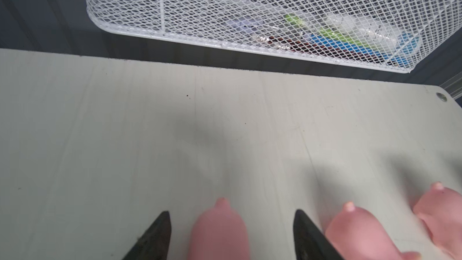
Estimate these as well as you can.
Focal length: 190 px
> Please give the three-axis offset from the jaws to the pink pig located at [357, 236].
7.0 centimetres right, 1.8 centimetres down, 0.4 centimetres forward
